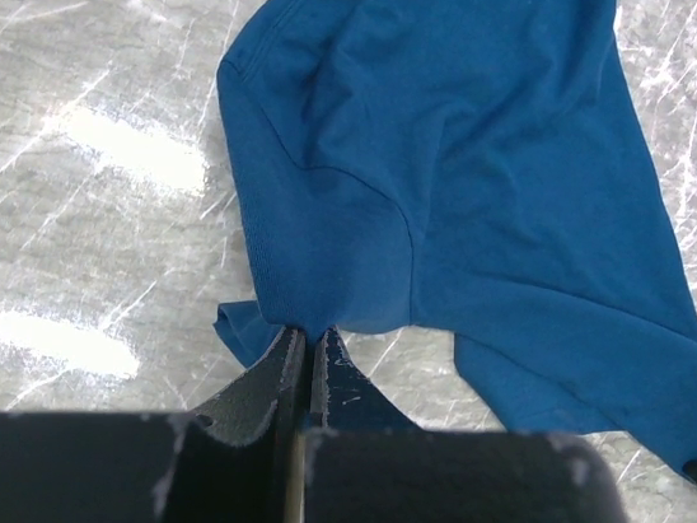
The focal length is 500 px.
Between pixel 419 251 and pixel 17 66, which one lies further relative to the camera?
pixel 419 251

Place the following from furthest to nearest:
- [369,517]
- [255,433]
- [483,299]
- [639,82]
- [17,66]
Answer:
[639,82], [483,299], [17,66], [255,433], [369,517]

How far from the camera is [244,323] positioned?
0.301 metres

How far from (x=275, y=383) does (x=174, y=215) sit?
0.244 m

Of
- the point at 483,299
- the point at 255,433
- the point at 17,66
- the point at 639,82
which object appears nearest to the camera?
the point at 255,433

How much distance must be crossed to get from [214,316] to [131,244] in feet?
0.223

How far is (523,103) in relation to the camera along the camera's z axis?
37.0 centimetres

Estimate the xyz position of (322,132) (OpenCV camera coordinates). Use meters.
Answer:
(-0.017, -0.081, 0.317)

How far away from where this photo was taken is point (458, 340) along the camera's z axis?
380 mm

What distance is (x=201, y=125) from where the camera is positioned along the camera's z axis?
314mm

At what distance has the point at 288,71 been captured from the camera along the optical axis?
32.2 cm

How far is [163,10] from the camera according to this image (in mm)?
303

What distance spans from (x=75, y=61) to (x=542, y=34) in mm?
321

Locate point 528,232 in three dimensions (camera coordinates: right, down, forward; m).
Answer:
(0.137, -0.022, 0.382)

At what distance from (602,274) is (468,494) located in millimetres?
429

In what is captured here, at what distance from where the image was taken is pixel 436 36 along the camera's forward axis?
1.153 feet

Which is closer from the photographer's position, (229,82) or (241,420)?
(241,420)

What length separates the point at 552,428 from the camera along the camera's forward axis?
408mm

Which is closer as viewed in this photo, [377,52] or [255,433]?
[255,433]

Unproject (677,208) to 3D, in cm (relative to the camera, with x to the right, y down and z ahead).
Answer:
(29.2, -4.7, 44.6)

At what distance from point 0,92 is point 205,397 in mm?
218

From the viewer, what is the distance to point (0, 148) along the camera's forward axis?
0.279 metres

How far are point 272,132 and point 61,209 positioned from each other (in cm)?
13.5
